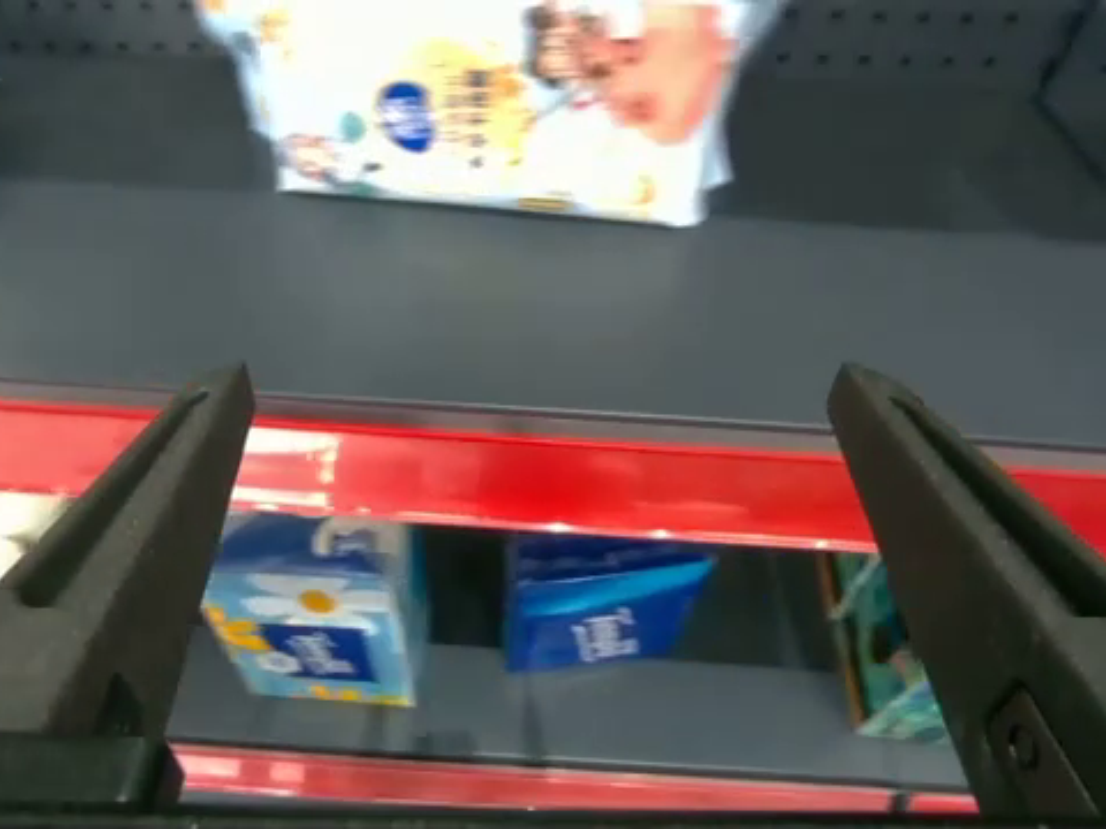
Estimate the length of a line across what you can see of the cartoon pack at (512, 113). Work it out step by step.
Real size ≈ 21.4 cm
Edges: (252, 113), (722, 113)
Apparent size = 722 − 252 = 470 px
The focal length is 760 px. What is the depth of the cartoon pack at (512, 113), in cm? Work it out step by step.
Depth = focal length × real size / apparent size = 760 × 21.4 / 470 = 34.6 cm
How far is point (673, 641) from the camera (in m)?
0.637
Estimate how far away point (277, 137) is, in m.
0.356
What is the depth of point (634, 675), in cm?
64.6
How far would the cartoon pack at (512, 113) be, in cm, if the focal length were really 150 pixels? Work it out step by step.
Depth = focal length × real size / apparent size = 150 × 21.4 / 470 = 6.8 cm
